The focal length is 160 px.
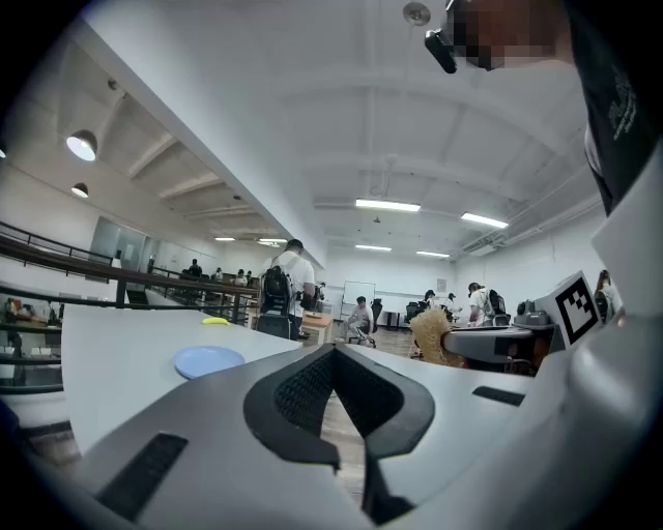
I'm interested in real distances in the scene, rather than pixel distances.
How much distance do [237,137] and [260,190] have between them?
30.19 inches

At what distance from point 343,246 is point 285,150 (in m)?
4.577

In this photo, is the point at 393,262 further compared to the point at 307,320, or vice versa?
the point at 393,262

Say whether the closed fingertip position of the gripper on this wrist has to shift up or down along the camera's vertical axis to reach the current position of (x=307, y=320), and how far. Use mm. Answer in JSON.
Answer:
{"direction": "down", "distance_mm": 581}

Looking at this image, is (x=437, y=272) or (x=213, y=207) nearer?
(x=213, y=207)

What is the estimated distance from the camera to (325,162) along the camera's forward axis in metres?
2.887

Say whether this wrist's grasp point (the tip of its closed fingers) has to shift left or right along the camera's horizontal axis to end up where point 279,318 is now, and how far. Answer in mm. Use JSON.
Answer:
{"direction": "left", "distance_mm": 451}

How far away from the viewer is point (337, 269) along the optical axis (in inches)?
253.53

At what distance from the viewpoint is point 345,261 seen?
6.467 meters

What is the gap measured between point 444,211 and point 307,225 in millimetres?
3881

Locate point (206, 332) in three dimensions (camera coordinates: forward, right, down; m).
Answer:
(0.724, -0.711, 0.373)

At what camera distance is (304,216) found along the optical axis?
3.750 m

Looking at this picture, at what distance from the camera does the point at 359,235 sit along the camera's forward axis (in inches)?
226.47

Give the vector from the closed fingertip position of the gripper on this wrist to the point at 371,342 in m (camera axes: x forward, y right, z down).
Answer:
(3.592, 1.018, 1.833)

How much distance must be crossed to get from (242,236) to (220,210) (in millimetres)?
1521

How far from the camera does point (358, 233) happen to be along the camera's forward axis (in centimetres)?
557.0

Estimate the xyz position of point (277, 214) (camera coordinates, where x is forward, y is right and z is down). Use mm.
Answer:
(2489, -904, -897)

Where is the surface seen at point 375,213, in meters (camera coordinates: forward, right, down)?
(4.277, 1.280, -1.560)

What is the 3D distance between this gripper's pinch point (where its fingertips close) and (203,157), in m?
1.975

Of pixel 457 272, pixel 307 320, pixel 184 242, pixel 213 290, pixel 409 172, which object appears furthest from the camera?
pixel 457 272

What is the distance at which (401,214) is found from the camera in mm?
4114

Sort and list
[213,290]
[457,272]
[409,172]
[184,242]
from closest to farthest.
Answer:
1. [213,290]
2. [409,172]
3. [184,242]
4. [457,272]

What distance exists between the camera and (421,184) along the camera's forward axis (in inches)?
119.91

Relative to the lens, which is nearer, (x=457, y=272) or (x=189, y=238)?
(x=189, y=238)

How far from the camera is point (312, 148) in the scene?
2.587 m

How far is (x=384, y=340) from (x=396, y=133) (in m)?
5.051

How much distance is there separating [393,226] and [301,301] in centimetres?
438.9
